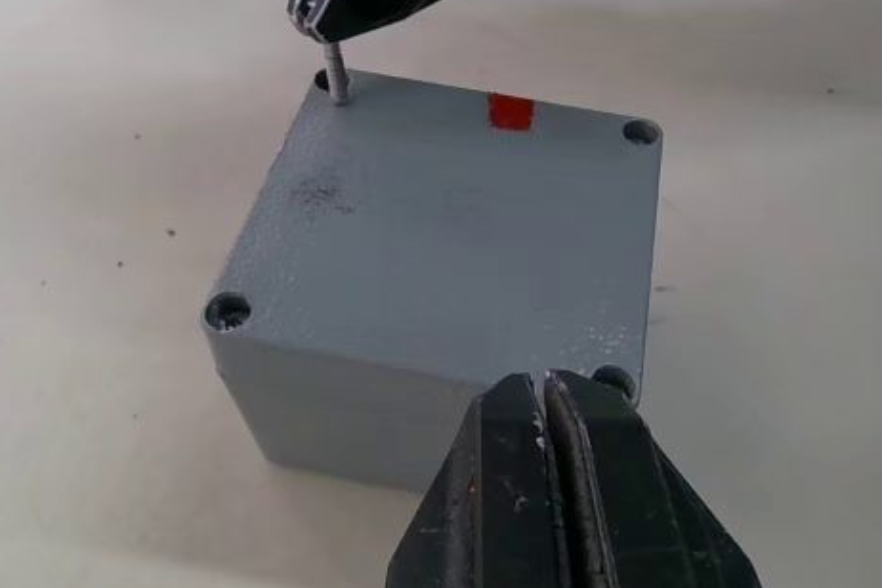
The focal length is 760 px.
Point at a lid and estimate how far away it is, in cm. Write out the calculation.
Pixel: (447, 224)
Edge pixels: (258, 201), (650, 266)
Apparent span = √((650 − 258)² + (266 − 201)²) = 397 px
Physical span ≈ 7.4 cm
Distance = focal length × physical span ÷ apparent span = 760 × 7.4 ÷ 397 = 14.2 cm
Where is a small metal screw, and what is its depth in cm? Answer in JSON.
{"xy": [335, 75], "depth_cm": 15.5}
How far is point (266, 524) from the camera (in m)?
0.163
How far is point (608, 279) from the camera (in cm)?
13.6
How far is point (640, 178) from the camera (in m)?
0.150
